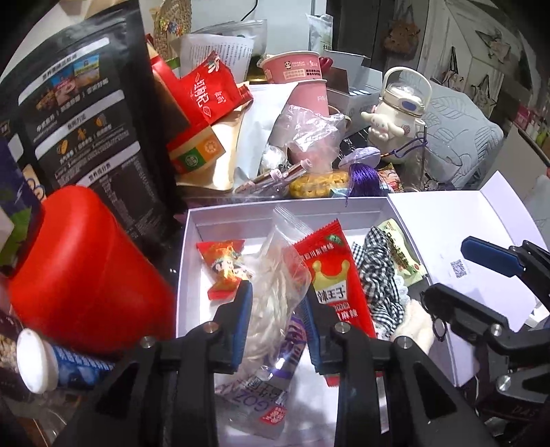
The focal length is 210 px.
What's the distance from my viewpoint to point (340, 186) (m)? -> about 0.218 m
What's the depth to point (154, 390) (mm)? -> about 45 mm
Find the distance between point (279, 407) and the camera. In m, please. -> about 0.113 m
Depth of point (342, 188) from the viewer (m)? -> about 0.217 m
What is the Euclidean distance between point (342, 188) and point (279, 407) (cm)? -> about 21.4 cm
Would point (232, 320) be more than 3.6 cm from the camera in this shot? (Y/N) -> Y
